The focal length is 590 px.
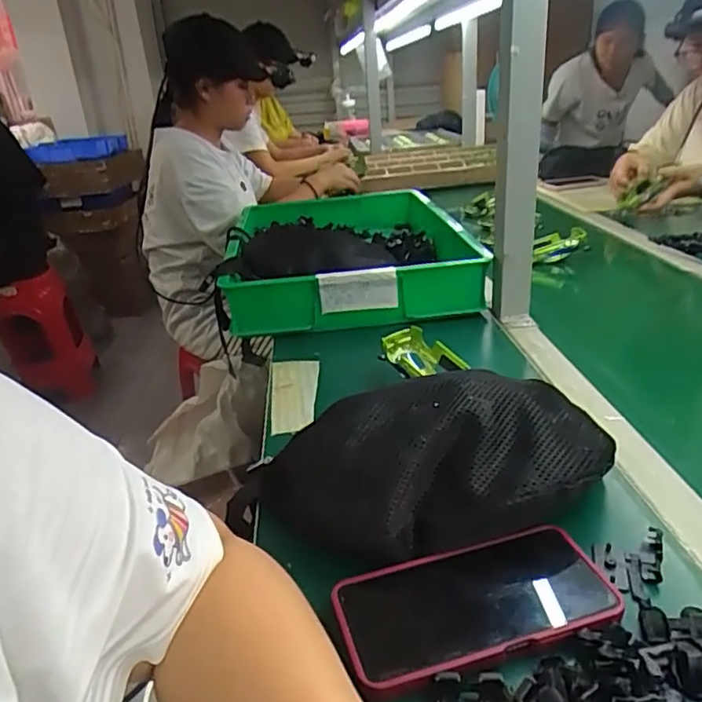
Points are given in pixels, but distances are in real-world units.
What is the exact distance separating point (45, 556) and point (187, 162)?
3.574ft

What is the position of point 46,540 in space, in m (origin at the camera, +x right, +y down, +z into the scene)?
(-0.115, 0.072, 0.226)

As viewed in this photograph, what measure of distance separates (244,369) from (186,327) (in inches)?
8.89

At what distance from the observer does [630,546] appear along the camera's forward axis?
408mm

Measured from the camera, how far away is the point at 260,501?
484 mm

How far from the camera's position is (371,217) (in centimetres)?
115.4

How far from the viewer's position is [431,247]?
1.053m

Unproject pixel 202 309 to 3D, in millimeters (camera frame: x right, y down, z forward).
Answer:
(-351, -98, 1411)

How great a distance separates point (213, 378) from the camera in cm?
136.4

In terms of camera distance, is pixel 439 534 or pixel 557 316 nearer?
pixel 439 534

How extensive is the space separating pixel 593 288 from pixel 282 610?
876mm

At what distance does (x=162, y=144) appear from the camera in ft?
4.021

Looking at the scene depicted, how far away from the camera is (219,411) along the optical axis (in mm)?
1315

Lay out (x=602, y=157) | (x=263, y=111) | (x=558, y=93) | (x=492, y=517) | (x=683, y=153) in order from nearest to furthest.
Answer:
(x=492, y=517), (x=683, y=153), (x=602, y=157), (x=558, y=93), (x=263, y=111)

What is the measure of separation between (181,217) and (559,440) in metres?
1.053

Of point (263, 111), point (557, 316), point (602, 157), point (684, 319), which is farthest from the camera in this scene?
point (263, 111)

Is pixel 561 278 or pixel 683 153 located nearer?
pixel 561 278

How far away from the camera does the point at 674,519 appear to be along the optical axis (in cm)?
45.2

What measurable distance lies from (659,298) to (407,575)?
2.529 ft

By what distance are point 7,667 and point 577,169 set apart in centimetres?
161.2

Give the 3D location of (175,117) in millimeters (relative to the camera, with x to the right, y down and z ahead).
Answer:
(-388, -517, 1315)

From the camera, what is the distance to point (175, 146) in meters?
1.189

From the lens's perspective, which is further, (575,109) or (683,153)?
(575,109)
